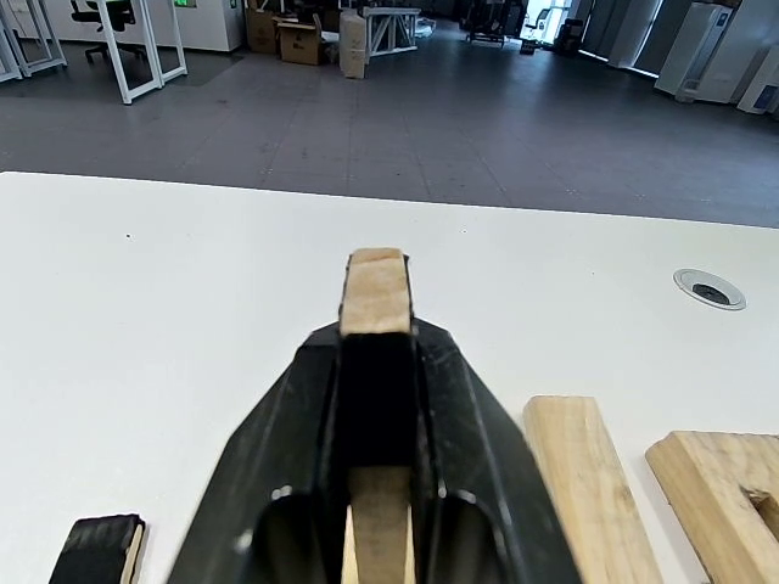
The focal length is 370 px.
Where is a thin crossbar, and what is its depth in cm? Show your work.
Position in the image: (376, 285)
Edges: (343, 293), (409, 290)
Apparent size = √((409 − 343)² + (293 − 290)²) = 66 px
Physical size ≈ 1.3 cm
Depth = focal length × physical size / apparent size = 370 × 1.3 / 66 = 7.3 cm
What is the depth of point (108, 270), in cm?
27.7
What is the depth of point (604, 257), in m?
0.361
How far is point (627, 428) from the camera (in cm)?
21.6
